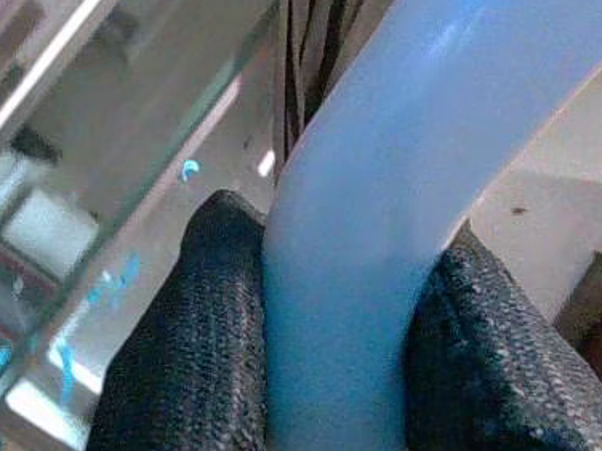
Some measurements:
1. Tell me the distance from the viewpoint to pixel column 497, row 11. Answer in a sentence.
The depth is 6.9 cm.
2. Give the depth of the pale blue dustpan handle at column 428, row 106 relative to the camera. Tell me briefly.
Estimated at 7.2 cm.
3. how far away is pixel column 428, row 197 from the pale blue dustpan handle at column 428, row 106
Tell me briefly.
~1.0 cm
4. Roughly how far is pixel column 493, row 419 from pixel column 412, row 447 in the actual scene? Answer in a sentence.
They're about 1.8 cm apart.
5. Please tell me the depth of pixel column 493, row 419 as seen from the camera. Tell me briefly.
Estimated at 5.9 cm.
